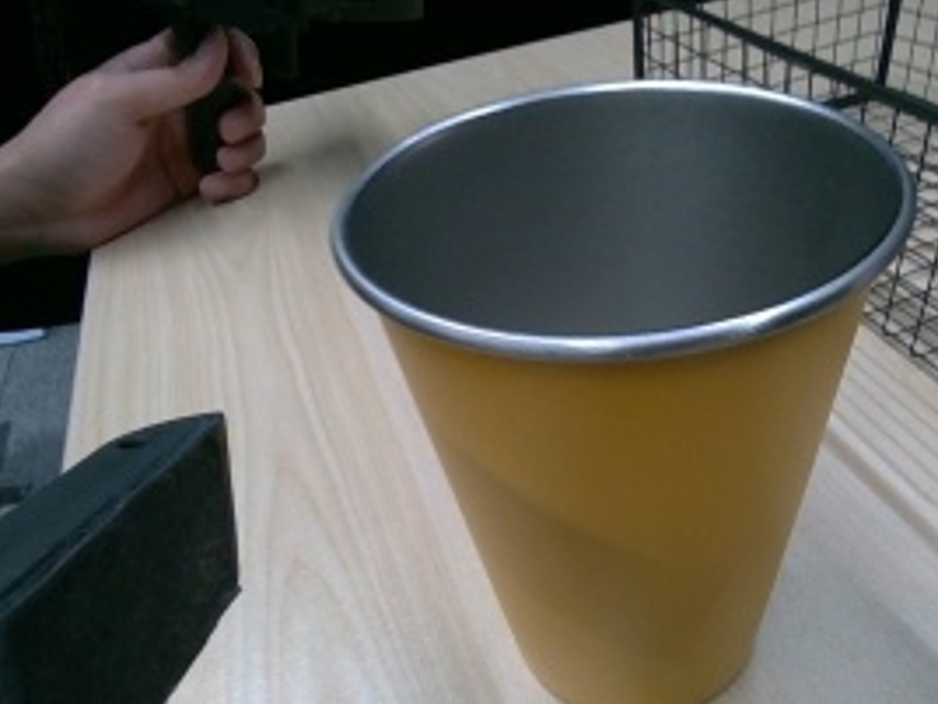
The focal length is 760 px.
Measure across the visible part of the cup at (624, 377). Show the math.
Physical span ≈ 7.5 cm
Edge pixels: (341, 271), (816, 450)
Apparent span = √((816 − 341)² + (450 − 271)²) = 508 px
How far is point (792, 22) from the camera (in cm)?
52.6
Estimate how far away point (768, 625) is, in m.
0.179
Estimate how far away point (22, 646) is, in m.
0.056
